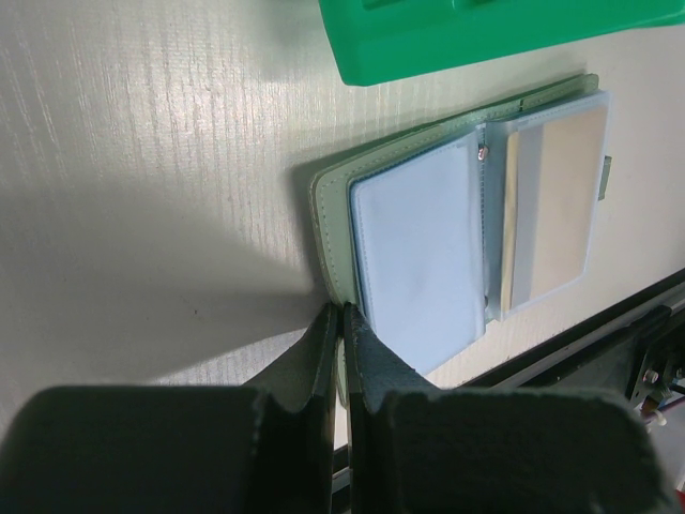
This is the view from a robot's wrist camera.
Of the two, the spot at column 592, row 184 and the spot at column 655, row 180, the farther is the spot at column 655, row 180.
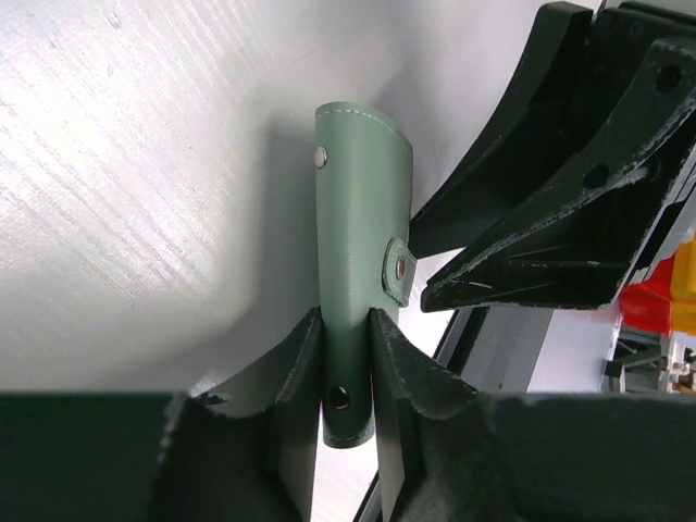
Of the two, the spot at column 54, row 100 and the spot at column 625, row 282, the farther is the spot at column 625, row 282.
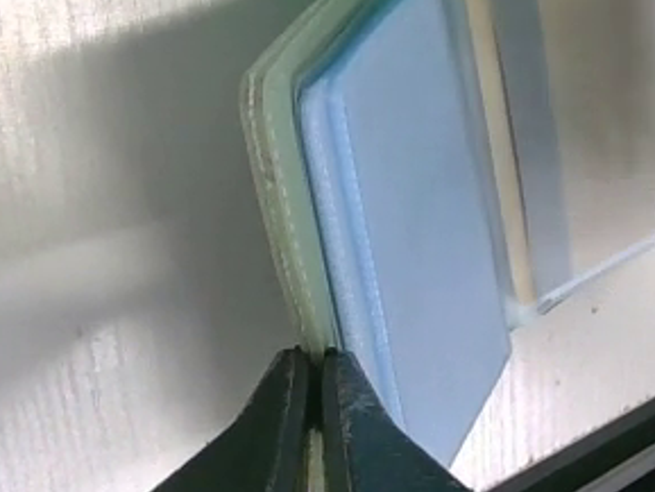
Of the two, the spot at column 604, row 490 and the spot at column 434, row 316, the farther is the spot at column 604, row 490.
